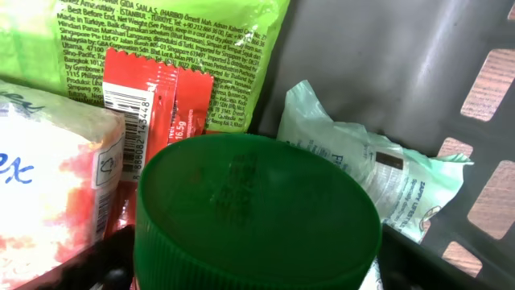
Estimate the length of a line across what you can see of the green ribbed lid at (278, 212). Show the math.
Physical size ≈ 6.3 cm
Edges: (137, 212), (376, 212)
Size in the image = 376 - 137 = 239 px
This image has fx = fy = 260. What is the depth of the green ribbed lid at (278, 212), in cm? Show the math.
Distance from the camera = focal length * physical size / size in the image = 260 * 6.3 / 239 = 6.9 cm
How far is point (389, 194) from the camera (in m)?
0.098
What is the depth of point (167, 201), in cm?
6.1
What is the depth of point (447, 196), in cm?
10.1
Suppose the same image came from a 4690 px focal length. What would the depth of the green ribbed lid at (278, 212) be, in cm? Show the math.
Distance from the camera = focal length * physical size / size in the image = 4690 * 6.3 / 239 = 123.6 cm
